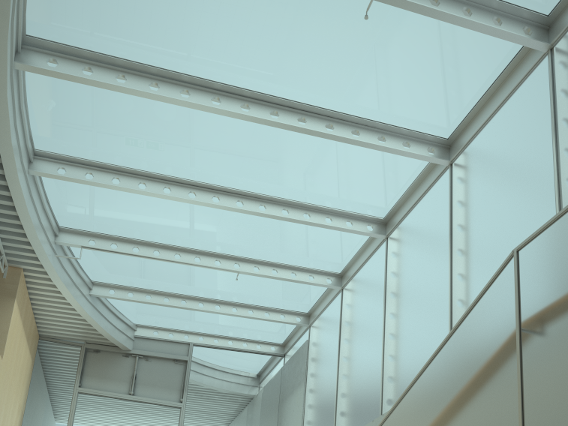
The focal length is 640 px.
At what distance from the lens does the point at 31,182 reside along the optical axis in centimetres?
818

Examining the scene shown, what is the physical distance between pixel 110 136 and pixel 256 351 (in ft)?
21.2

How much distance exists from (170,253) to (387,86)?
4345mm

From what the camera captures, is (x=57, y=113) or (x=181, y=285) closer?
(x=57, y=113)

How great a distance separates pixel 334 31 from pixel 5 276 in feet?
19.2

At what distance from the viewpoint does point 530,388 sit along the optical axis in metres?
2.39

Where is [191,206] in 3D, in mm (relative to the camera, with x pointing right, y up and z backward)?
(-1215, 57, -8949)

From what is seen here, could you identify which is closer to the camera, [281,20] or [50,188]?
[281,20]

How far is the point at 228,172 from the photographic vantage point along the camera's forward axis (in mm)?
8281

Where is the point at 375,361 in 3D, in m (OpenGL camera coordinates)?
(1.20, -1.87, -8.23)

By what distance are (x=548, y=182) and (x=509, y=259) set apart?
9.97ft

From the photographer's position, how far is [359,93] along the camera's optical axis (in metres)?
7.08

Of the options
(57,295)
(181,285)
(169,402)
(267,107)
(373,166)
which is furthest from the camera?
(169,402)

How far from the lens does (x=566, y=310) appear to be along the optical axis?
234 centimetres

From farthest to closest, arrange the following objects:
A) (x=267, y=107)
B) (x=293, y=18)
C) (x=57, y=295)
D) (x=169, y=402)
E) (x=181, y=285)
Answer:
1. (x=169, y=402)
2. (x=181, y=285)
3. (x=57, y=295)
4. (x=267, y=107)
5. (x=293, y=18)

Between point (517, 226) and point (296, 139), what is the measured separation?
9.30 feet

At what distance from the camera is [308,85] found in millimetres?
7012

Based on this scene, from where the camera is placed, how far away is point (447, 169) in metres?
7.66

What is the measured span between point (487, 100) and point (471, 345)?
4.64 meters

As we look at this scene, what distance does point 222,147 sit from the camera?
7.89 m

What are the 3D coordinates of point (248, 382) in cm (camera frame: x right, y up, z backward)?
(-74, -331, -1268)

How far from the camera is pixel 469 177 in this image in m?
7.06

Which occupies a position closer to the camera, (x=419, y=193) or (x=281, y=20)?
(x=281, y=20)
